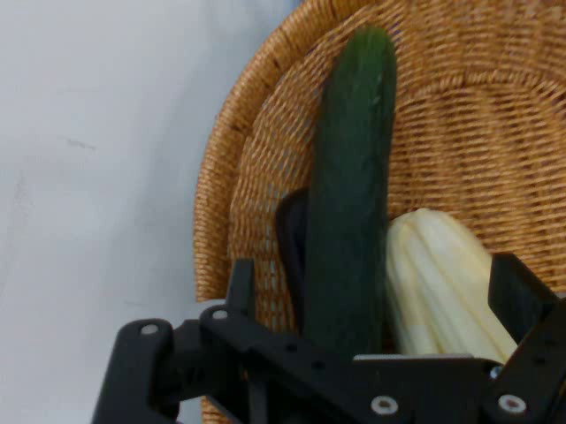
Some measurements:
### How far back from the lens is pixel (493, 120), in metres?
The camera is 0.293 metres from pixel (493, 120).

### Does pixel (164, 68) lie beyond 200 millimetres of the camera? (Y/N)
Y

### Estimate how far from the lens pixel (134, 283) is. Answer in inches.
Close to 12.7 inches.

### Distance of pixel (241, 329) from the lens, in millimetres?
Maybe 129 millimetres.

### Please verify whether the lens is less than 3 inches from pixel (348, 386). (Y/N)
N

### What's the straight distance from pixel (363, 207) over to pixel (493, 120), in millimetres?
approx 102 millimetres

